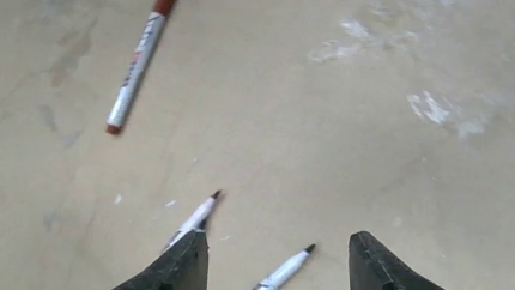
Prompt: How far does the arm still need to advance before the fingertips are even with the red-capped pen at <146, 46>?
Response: Looks like 25.5 centimetres.

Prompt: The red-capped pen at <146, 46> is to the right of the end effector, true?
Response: No.

